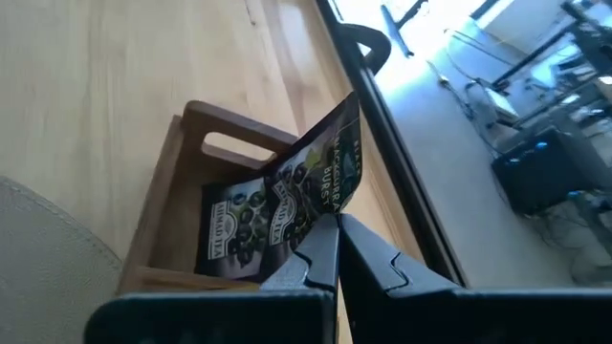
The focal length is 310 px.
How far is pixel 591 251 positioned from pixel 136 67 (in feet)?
9.480

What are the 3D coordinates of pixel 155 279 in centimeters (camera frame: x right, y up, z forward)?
(-6.2, -4.2, 12.1)

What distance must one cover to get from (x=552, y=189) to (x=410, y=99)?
44.20 inches

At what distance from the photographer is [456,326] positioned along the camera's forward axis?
0.118 ft

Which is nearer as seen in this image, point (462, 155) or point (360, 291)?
point (360, 291)

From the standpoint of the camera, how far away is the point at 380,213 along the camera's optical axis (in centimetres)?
28.0

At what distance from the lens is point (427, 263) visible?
0.906ft

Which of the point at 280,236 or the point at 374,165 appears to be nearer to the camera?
the point at 280,236

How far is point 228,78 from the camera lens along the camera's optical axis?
26.7 centimetres

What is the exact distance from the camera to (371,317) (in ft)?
0.220

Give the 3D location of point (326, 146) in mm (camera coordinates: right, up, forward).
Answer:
(6, 11, 128)

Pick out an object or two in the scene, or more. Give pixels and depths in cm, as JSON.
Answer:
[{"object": "dark sachet", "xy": [288, 195], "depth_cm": 13.9}]

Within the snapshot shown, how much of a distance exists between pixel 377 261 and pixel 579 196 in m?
2.687

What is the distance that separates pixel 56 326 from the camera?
135mm

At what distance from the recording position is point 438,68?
2896 millimetres

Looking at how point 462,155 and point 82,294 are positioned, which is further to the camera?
point 462,155

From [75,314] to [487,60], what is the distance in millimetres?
4375

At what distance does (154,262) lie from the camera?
0.541 feet
